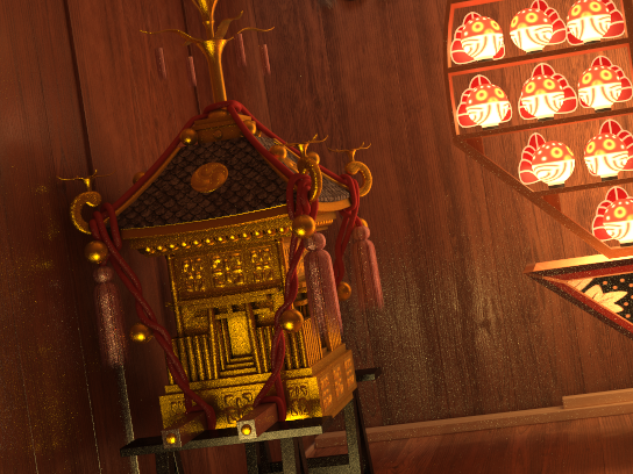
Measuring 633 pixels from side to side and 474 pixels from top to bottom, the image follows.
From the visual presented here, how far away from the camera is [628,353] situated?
3.82 meters

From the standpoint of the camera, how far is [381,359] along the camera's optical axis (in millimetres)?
4053

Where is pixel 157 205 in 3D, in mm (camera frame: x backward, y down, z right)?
(-2411, -74, -362)

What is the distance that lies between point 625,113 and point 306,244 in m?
1.41

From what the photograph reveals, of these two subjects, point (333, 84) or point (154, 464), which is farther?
point (333, 84)

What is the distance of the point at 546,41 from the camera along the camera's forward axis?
10.7 feet

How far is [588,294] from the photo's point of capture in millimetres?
3115

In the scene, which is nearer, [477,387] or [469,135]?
[469,135]

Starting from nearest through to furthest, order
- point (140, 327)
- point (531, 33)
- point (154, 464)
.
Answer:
point (140, 327)
point (154, 464)
point (531, 33)

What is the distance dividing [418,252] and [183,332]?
66.1 inches

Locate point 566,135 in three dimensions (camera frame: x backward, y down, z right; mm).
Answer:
(-3831, -387, 947)

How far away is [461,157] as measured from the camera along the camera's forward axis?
3933 millimetres

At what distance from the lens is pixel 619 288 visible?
10.1 ft

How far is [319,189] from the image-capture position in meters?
2.24

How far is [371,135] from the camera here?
158 inches

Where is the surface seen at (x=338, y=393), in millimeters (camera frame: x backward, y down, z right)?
(-2516, 380, 54)

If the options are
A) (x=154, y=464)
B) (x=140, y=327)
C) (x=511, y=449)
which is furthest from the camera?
(x=511, y=449)

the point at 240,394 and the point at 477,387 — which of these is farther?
the point at 477,387

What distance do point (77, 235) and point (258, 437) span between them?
640mm

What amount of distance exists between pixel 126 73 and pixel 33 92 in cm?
52

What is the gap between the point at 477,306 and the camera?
3.95 metres

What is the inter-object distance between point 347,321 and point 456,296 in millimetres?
446

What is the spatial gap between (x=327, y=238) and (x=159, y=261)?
130 centimetres
